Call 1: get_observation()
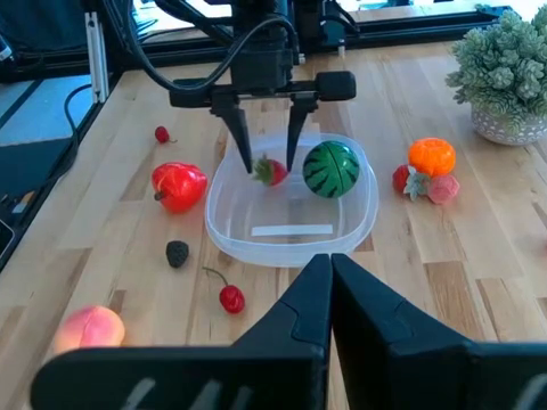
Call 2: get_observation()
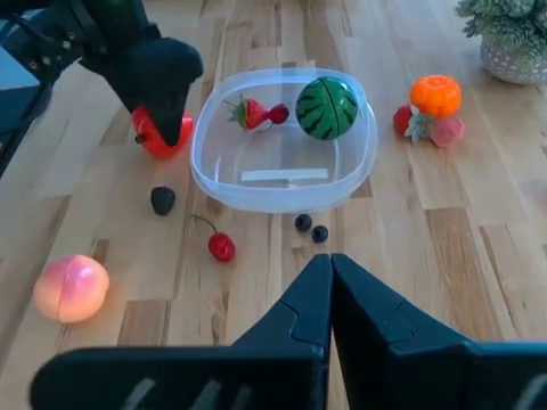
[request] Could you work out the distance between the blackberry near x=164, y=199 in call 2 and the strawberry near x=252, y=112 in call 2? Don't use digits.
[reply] twelve centimetres
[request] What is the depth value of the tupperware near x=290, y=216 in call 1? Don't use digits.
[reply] forty-two centimetres
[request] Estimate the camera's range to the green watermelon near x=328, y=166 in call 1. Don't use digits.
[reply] thirty-eight centimetres
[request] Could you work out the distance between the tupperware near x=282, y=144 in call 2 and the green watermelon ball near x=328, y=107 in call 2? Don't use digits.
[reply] eight centimetres
